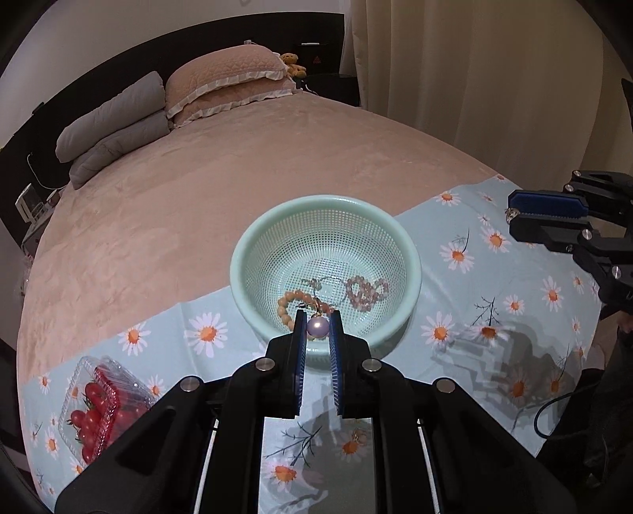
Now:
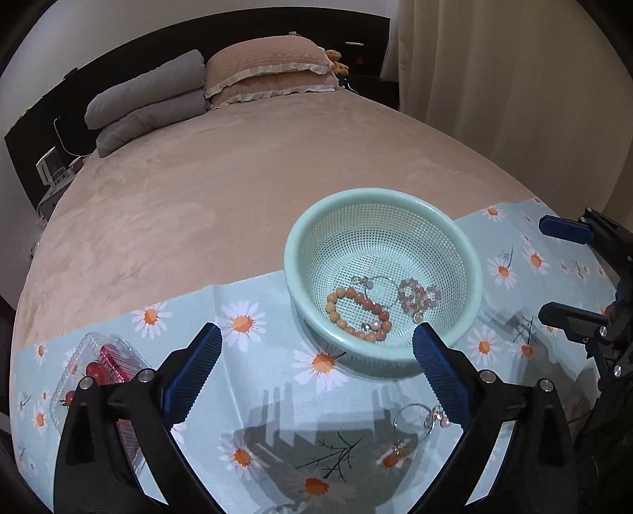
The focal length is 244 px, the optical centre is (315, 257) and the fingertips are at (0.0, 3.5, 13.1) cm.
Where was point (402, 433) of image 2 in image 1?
[359, 421]
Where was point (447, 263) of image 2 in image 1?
[390, 256]
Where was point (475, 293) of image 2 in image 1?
[412, 283]
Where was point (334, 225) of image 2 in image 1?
[280, 235]
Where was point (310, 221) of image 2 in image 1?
[252, 236]
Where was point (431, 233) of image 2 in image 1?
[372, 230]
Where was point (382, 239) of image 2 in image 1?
[328, 241]
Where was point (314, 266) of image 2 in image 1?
[265, 275]
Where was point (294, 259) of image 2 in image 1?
[238, 273]
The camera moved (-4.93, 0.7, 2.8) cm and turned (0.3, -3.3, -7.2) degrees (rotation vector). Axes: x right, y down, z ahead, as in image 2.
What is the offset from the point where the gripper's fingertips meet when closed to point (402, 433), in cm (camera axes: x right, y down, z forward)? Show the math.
Match in image 1: (359, 421)
Lens distortion: too large to triangulate
Depth by eye: about 18.3 cm
Right of the camera: about 8.5 cm
Down from the camera: about 17.4 cm
From the fingertips = (right, down, depth) - fingertips = (8.5, 17.4, 18.3) - (0.0, 3.5, 13.1) = (8.5, 13.9, 5.2) cm
Would closing now pinch that exact spot? no
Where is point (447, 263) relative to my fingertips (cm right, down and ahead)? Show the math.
Match in image 1: (390, 256)
Lens distortion: too large to triangulate
Depth by eye: about 26.8 cm
Right of the camera: about 16.1 cm
Down from the camera: about 0.7 cm
From the fingertips = (right, down, depth) - fingertips = (16.1, 0.7, 26.8) - (0.0, 3.5, 13.1) = (16.1, -2.8, 13.7) cm
Would closing now pinch that exact spot? no
